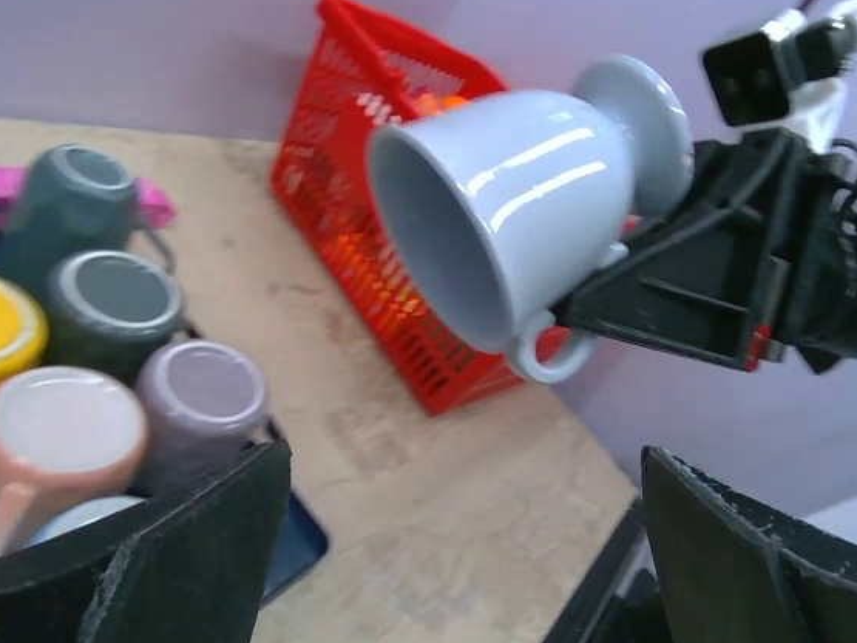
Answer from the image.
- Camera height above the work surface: 42.3cm
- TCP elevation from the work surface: 32.9cm
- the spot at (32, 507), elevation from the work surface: 7.0cm
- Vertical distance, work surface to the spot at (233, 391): 8.7cm
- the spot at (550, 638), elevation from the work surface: 0.0cm
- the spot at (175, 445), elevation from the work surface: 6.5cm
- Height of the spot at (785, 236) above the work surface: 40.2cm
